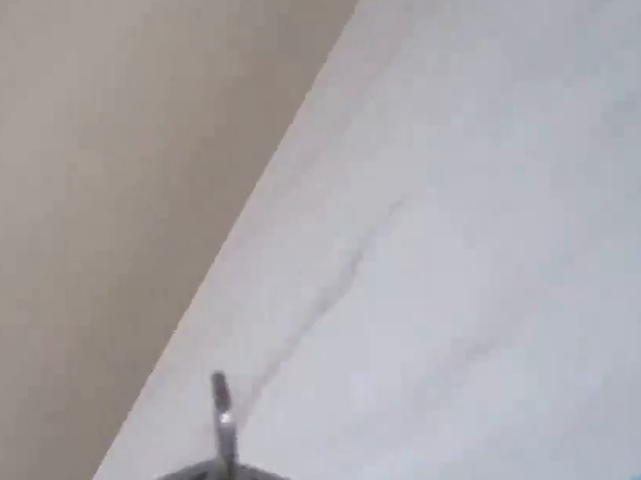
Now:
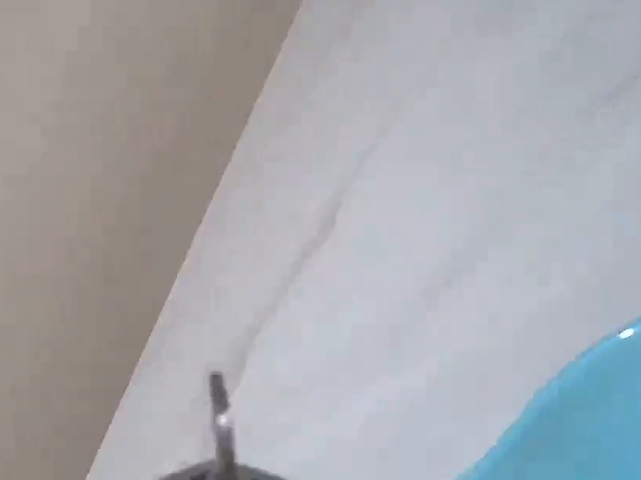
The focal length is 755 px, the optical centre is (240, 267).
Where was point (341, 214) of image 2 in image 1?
[365, 264]
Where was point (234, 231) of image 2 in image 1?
[253, 267]
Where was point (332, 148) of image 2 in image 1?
[360, 194]
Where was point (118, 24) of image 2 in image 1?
[153, 47]
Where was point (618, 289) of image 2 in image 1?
out of view
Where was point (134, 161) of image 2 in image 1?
[158, 186]
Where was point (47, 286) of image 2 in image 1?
[59, 305]
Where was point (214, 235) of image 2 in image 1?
[232, 270]
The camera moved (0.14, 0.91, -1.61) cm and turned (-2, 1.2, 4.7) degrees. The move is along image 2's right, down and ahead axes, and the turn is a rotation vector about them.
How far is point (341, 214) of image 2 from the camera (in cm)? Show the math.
Match in image 1: (365, 264)
Lens distortion: small
Without the rotation = (365, 264) rotated by (2, -1.2, -4.7) degrees = (347, 228)
Parallax in y = 228 - 214 = 14 px
Pixels from centre = 228 - 267 = -39 px
Depth = (focal length * move down - pixels from centre * move ahead) / parallax = (755 * 0.91 - (-39) * (-1.61)) / 14 = (687.05 - 62.79) / 14 = 624.26 / 14 = 44.6 cm
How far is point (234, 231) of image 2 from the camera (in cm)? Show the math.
Match in image 1: (253, 267)
Lens distortion: small
Without the rotation = (253, 267) rotated by (2, -1.2, -4.7) degrees = (236, 240)
Parallax in y = 240 - 231 = 9 px, too small to triangulate
Depth by eye: about 66.9 cm
